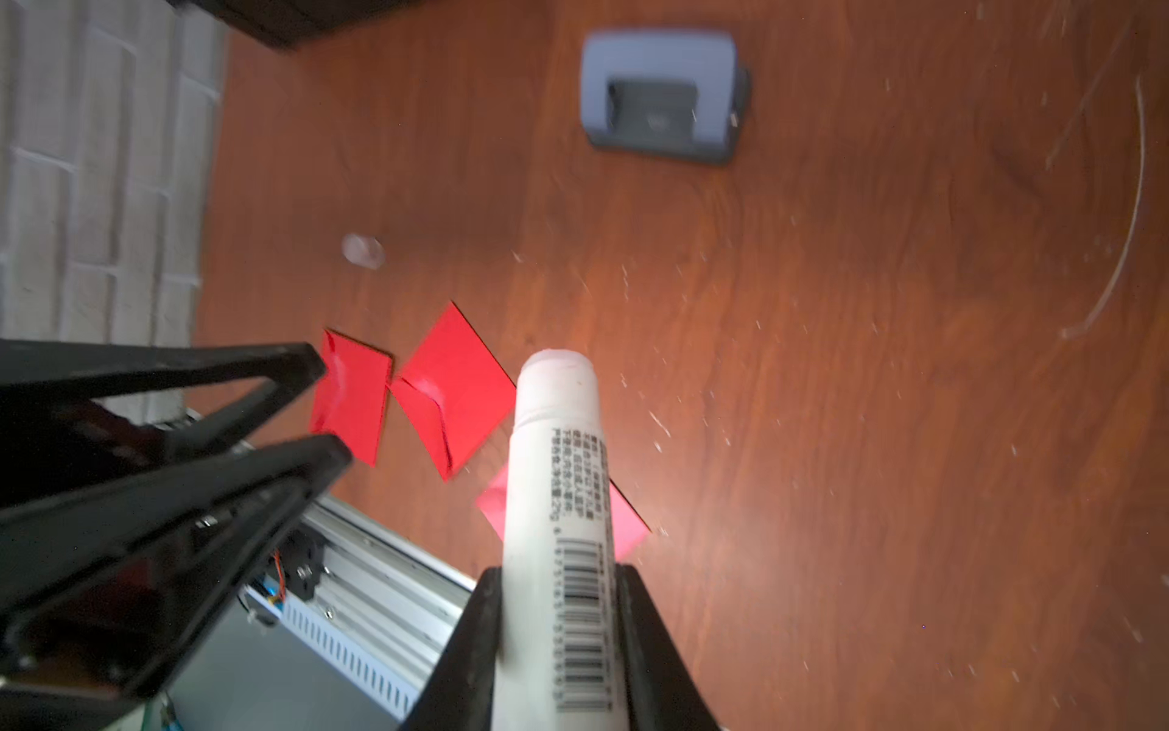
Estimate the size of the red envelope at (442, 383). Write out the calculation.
Real size ≈ 10.3 cm
Edges: (418, 350), (484, 439)
Size in the image = sqrt((484 - 418)^2 + (439 - 350)^2) = 111 px
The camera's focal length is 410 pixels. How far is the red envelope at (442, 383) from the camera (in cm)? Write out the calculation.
Depth = focal length * real size / size in the image = 410 * 10.3 / 111 = 38.0 cm
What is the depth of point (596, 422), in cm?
10.4
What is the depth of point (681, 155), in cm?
27.8
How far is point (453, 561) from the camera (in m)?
0.368
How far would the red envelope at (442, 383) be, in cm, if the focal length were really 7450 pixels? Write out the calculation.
Depth = focal length * real size / size in the image = 7450 * 10.3 / 111 = 691.3 cm
